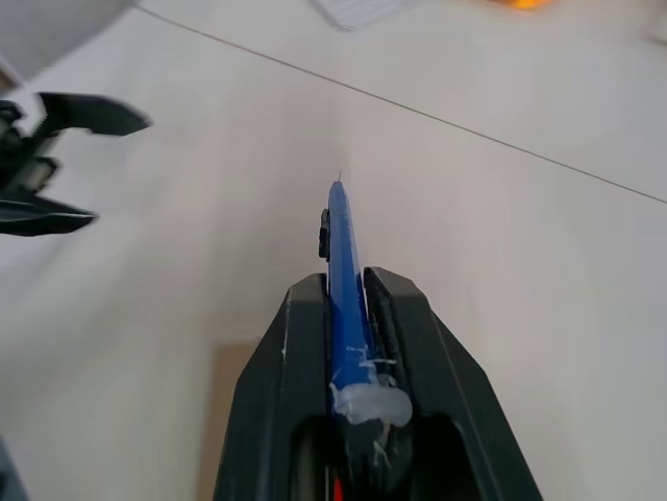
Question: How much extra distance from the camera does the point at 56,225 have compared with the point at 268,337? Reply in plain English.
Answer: 0.170 m behind.

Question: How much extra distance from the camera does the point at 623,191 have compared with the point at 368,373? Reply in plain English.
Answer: 0.200 m behind.

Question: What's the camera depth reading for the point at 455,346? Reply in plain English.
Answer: The depth is 0.069 m.

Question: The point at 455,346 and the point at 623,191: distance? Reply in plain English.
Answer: Just about 0.265 m.

